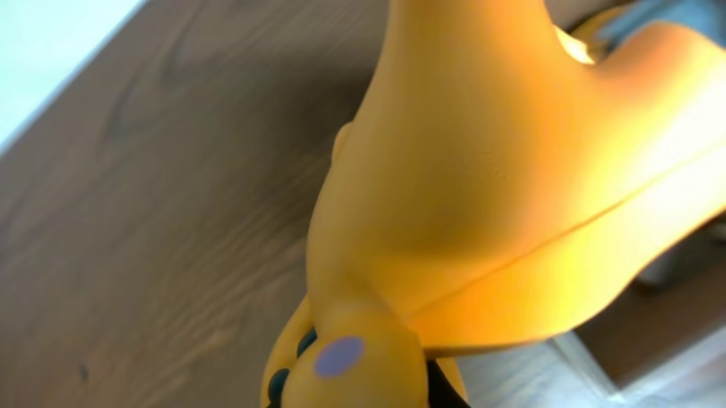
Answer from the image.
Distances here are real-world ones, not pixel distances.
[request] How much distance lies between the spot at x=217, y=175 and the spot at x=34, y=371, point to point? No need to be exact.
[reply] 10 inches
[request] How much distance lies between the spot at x=23, y=336 and the spot at x=687, y=313, point to point? No need to be exact.
[reply] 23 inches
[request] How much distance lies between the spot at x=319, y=172 and the spot at x=303, y=227, point to point? No need to be exact.
[reply] 2 inches
[request] What distance is the spot at x=687, y=313 from the camera at? No need to be exact.
[reply] 10 inches
[request] Which is nearer to us in this shot, the spot at x=303, y=227 or the spot at x=23, y=336?
[reply] the spot at x=303, y=227
[request] What's the depth of the spot at x=217, y=175 in this frame? No need to be exact.
[reply] 14 inches
[request] Judge whether the spot at x=34, y=371 lies more than 28 inches away from the camera.
[reply] no
